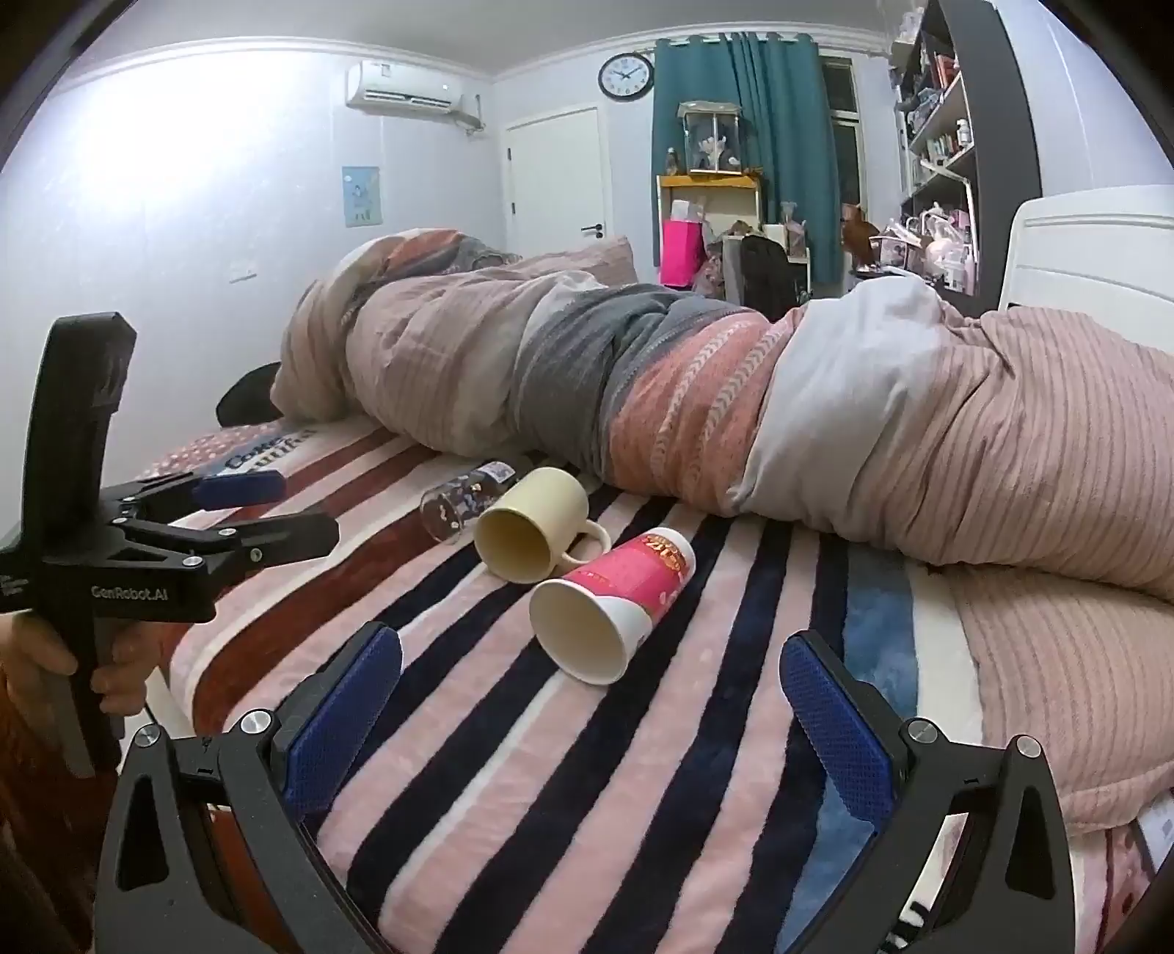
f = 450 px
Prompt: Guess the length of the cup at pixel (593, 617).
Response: Around 12.2 centimeters

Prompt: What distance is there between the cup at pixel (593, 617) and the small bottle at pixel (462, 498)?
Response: Around 22.4 centimeters

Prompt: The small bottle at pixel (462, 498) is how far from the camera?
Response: Around 45.5 centimeters

